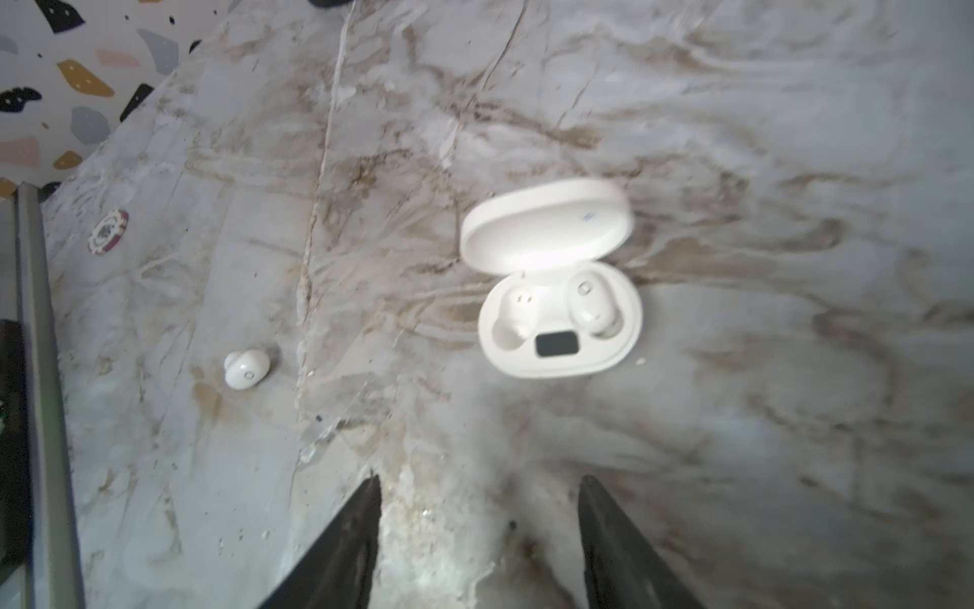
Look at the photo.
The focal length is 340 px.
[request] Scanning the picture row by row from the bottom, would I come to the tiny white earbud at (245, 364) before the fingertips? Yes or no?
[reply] No.
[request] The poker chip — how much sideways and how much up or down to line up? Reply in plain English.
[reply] The planar move that aligns the end effector with the poker chip is 30.7 centimetres left and 0.8 centimetres up.
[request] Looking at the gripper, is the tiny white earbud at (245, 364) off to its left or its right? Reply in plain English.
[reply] The tiny white earbud at (245, 364) lies to the gripper's left.
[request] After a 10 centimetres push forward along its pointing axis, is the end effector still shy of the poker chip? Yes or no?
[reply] yes
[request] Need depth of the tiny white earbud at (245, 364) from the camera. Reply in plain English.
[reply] The tiny white earbud at (245, 364) sits 17.5 centimetres from the camera.
